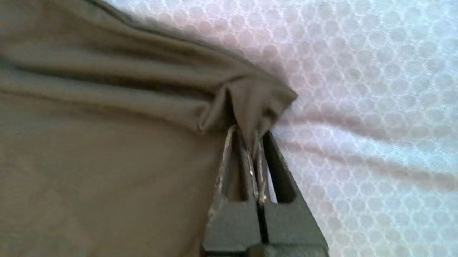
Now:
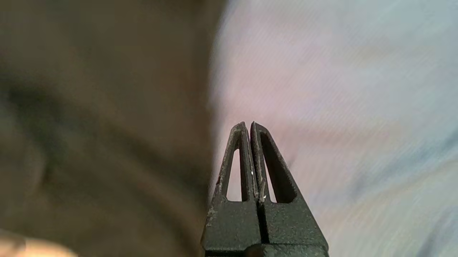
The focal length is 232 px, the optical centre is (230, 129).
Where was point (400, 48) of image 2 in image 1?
out of view
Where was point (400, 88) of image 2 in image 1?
out of view
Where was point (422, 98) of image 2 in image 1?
out of view
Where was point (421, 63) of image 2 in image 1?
out of view
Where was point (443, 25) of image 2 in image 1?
out of view
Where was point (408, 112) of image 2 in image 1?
out of view
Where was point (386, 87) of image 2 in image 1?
out of view
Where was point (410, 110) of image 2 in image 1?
out of view
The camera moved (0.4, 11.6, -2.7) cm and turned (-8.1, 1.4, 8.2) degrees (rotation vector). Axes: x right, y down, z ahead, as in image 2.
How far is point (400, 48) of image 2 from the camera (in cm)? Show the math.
Same point in image 1: out of view, so can't triangulate
Depth by eye ≈ 15.1 cm
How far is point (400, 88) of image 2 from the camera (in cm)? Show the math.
Same point in image 1: out of view, so can't triangulate
Depth by eye ≈ 15.7 cm
